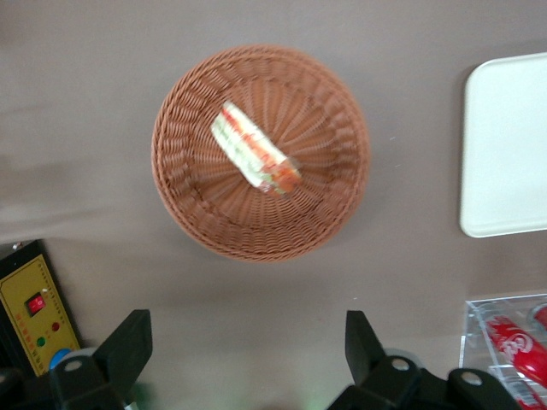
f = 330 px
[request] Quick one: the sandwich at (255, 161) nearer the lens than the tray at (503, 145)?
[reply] yes
